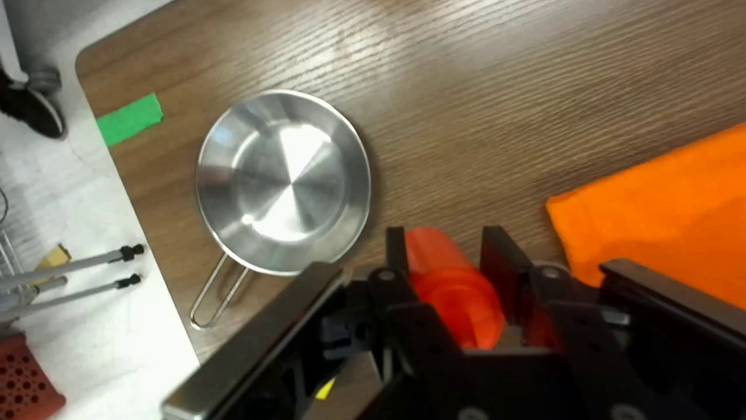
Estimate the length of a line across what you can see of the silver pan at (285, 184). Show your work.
True span ≈ 13.4 cm
Edge pixels: (199, 208), (368, 215)
Apparent span = √((368 - 199)² + (215 - 208)²) = 169 px
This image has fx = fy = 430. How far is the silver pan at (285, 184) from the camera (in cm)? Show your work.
Distance from the camera = focal length × true span / apparent span = 430 × 13.4 / 169 = 34.1 cm
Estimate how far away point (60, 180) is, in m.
1.17
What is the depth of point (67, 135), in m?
1.15
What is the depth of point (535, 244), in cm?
32.1
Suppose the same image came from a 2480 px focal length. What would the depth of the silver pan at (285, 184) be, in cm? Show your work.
Distance from the camera = focal length × true span / apparent span = 2480 × 13.4 / 169 = 196.6 cm
